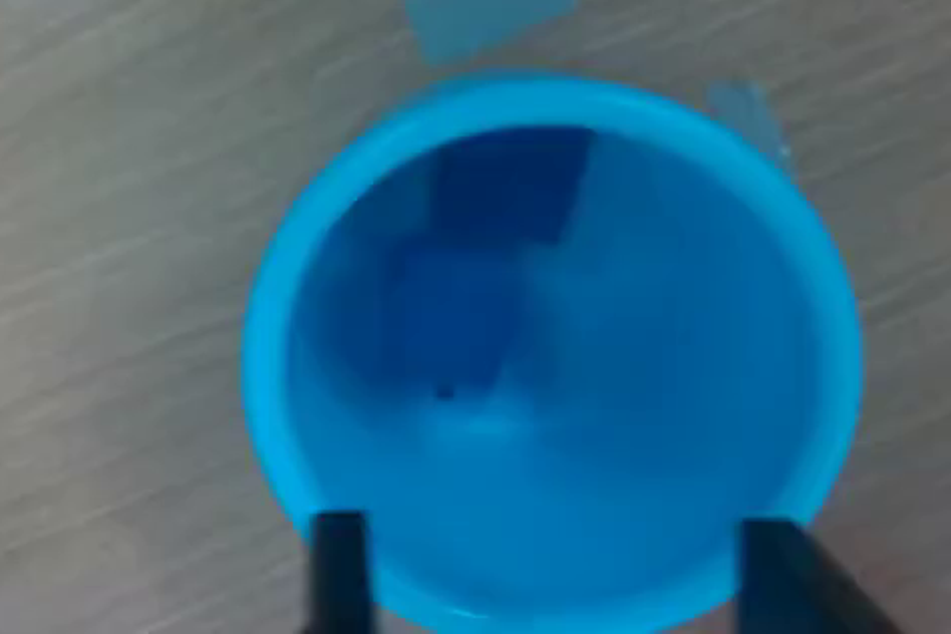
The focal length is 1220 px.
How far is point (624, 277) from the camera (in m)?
0.266
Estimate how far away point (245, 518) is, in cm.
29.4
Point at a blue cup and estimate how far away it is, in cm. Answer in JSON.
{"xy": [552, 338], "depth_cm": 27.0}
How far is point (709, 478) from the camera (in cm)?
22.4
